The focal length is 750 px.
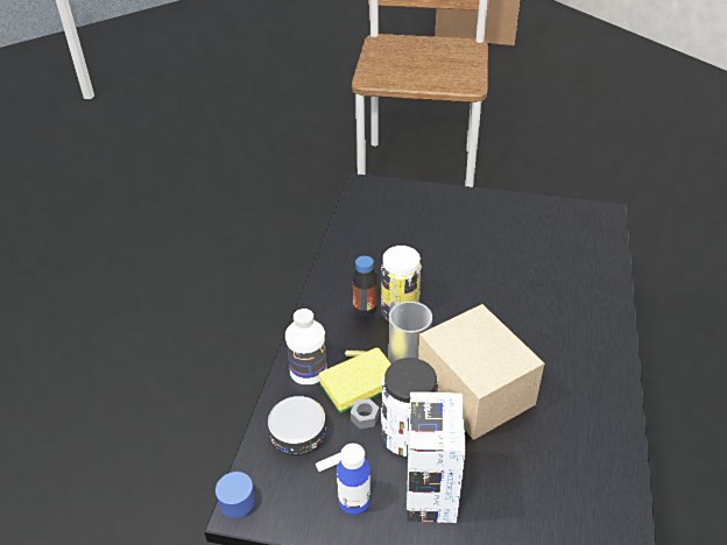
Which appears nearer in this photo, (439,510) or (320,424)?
(439,510)

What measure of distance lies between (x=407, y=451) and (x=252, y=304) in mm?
1290

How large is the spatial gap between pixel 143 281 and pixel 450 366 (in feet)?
5.030

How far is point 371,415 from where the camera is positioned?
3.742ft

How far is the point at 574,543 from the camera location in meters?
1.003

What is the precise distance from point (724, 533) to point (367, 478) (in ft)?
3.751

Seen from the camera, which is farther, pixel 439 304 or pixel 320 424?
pixel 439 304

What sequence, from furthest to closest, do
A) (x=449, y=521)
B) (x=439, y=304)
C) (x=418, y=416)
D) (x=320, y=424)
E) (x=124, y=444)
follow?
(x=124, y=444), (x=439, y=304), (x=320, y=424), (x=449, y=521), (x=418, y=416)

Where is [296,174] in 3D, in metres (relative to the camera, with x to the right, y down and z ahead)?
(-0.254, -0.373, 2.828)

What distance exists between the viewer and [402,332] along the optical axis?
116.5 centimetres

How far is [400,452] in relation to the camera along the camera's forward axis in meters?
1.100

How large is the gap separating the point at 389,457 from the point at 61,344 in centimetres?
142.4

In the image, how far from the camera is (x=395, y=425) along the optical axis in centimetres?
106.3

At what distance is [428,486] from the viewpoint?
3.189 feet

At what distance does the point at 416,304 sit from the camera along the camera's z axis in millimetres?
1209

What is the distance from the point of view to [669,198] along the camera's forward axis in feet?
8.801

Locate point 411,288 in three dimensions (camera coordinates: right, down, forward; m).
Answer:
(0.081, 0.026, 1.251)
